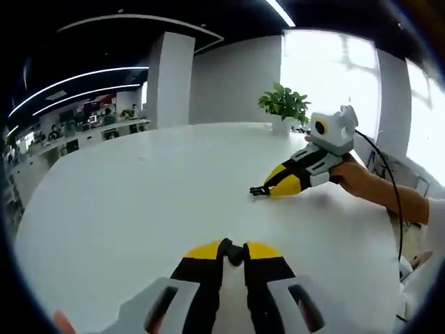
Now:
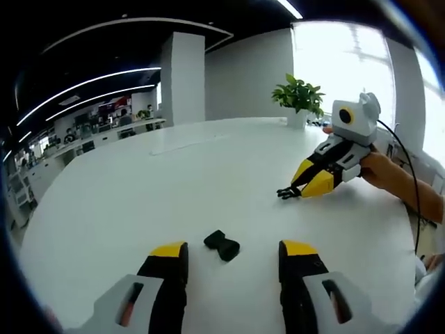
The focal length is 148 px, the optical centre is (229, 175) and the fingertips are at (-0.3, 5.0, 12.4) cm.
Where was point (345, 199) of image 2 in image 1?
[319, 202]
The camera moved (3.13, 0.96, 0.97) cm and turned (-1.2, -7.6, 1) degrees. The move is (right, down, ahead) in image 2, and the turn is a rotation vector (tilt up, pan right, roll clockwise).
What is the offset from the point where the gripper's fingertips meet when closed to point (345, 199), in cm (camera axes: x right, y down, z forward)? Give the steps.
Same point in image 1: (319, 202)
Lens distortion: too large to triangulate
Depth ≈ 18.4 cm
Right of the camera ≈ 19.2 cm
Down from the camera ≈ 3.8 cm
From the fingertips = (right, down, depth) - fingertips = (19.2, 3.8, 18.4) - (-0.3, 5.0, 12.4) = (19.5, -1.2, 6.0) cm
Between the fingers? no
